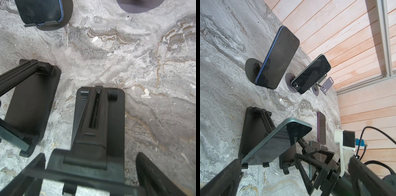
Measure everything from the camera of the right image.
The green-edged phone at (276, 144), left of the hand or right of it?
left
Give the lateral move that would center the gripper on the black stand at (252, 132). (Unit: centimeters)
left 10.0 centimeters
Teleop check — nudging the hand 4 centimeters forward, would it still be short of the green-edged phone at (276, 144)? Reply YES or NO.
YES
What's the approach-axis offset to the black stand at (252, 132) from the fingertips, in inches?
~5.5 inches
